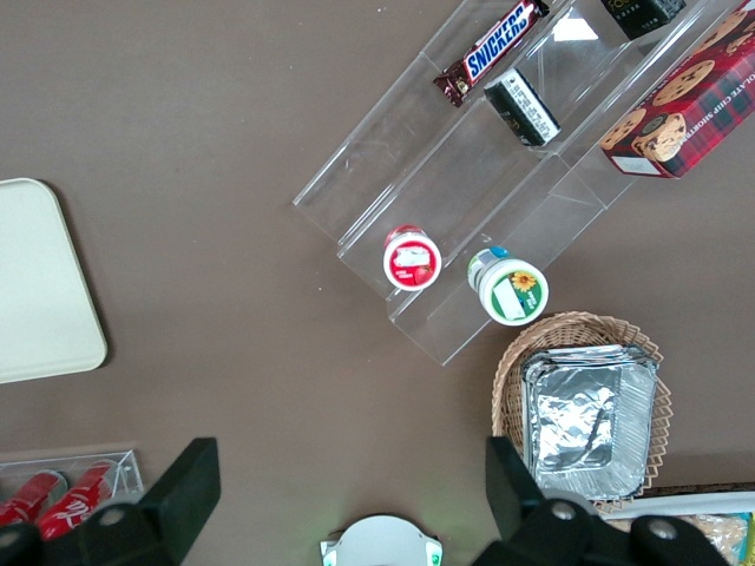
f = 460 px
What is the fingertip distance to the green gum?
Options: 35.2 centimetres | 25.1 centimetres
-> 25.1 centimetres
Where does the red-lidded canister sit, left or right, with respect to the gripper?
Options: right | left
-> right
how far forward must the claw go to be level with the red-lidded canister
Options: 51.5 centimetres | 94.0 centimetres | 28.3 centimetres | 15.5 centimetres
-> 28.3 centimetres
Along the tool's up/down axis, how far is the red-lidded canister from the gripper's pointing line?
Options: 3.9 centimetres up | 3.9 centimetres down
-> 3.9 centimetres up
